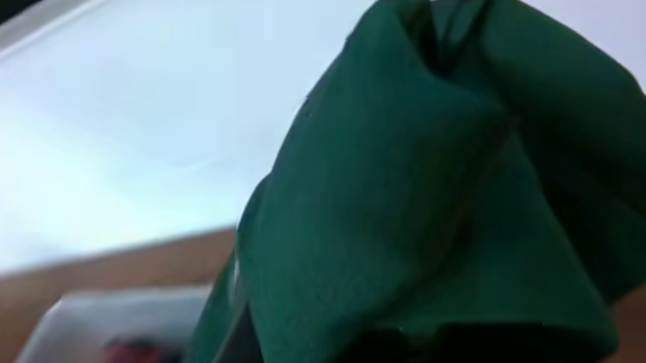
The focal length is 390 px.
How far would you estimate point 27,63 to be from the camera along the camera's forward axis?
0.429m

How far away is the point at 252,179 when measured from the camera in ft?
1.768

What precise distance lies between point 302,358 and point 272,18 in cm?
36.8

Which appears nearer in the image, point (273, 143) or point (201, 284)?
point (273, 143)

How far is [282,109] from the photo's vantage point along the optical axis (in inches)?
17.87

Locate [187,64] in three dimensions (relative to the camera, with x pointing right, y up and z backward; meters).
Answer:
(-0.148, 0.128, -0.417)

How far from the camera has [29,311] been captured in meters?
0.702

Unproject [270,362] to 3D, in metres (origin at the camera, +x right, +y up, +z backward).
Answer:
(-0.008, -0.028, -0.061)

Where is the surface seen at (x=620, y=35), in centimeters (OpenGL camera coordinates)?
(28.2, 13.9, -37.6)

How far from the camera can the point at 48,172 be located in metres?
0.559

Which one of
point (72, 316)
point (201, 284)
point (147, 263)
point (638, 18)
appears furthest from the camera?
point (147, 263)

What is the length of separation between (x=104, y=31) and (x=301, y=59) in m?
0.209

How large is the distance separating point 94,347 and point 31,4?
1.318ft

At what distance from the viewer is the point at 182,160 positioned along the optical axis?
0.520 metres

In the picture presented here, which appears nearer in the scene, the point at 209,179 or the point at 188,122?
the point at 188,122

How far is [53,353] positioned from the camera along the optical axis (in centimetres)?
43.4

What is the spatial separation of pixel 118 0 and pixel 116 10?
1.1 cm

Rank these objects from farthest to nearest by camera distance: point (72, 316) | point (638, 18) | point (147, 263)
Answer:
point (147, 263) → point (72, 316) → point (638, 18)

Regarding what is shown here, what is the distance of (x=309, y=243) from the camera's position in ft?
0.224

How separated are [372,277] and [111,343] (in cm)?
51.0

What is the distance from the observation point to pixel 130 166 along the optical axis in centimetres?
53.6

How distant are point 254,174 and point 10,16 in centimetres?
33.0

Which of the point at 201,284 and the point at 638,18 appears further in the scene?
the point at 201,284
